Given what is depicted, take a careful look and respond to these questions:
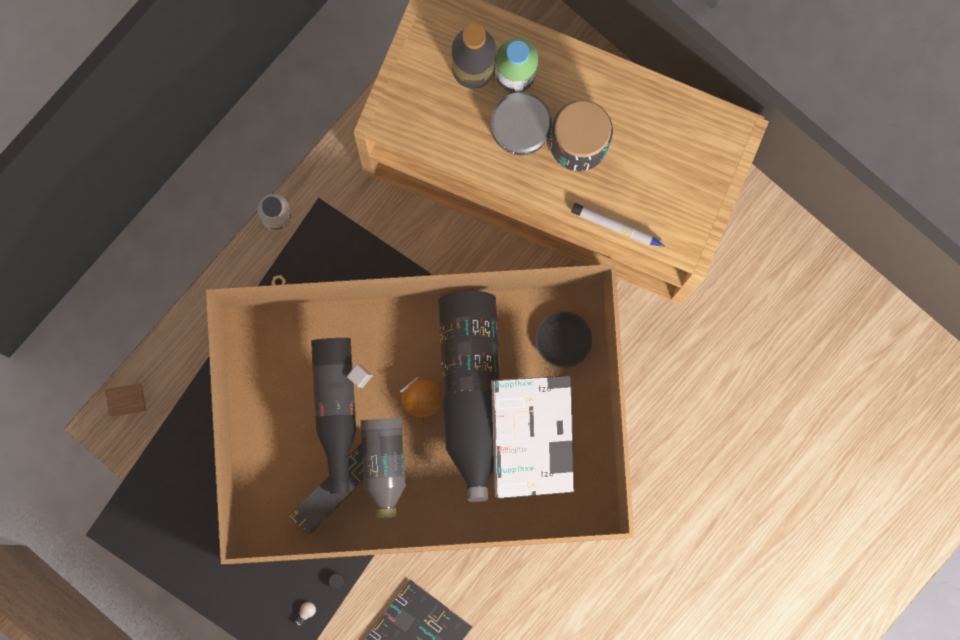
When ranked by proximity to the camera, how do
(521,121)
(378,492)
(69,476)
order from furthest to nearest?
(69,476) → (378,492) → (521,121)

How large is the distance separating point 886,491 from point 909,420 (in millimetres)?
115

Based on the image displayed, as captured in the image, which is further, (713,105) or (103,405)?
(103,405)

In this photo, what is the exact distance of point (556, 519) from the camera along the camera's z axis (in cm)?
403.7

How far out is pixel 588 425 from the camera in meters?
4.051

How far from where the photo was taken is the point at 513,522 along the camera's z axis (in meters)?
4.037

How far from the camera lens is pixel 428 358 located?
405.8cm

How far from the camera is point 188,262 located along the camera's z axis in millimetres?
4762

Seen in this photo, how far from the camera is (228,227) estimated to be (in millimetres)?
4769

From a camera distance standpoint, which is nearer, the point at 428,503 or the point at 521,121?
the point at 521,121

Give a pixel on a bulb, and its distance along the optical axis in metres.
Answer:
(305,612), 4.003 metres

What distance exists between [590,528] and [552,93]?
726 millimetres

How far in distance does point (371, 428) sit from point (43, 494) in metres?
1.041

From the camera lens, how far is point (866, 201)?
3737 millimetres

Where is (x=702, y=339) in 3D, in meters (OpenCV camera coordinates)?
(0.344, 0.030, 4.068)

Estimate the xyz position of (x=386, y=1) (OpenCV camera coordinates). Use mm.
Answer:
(-171, -582, 4809)

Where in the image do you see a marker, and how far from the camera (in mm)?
[615, 225], 3666 mm

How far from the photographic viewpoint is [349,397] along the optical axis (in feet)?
12.890

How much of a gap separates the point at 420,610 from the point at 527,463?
11.95 inches
